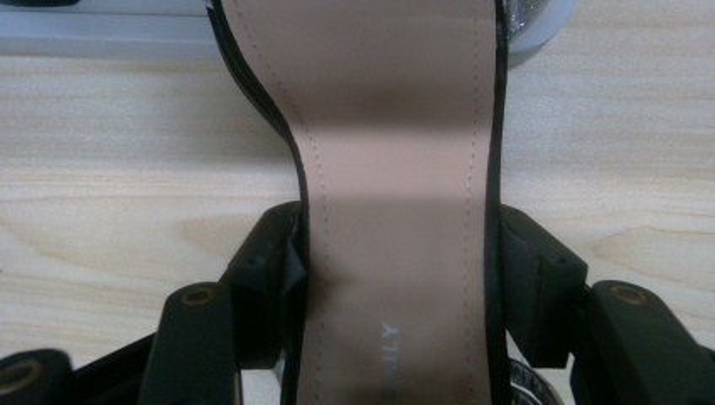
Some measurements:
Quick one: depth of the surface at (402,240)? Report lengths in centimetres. 8.1
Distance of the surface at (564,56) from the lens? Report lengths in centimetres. 12.5
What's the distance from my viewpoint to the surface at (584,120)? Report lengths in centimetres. 12.5
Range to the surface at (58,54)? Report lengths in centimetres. 13.7
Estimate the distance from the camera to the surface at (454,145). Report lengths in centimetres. 8.2
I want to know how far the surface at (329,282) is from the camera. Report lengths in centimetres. 8.1
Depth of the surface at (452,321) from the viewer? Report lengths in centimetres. 8.0
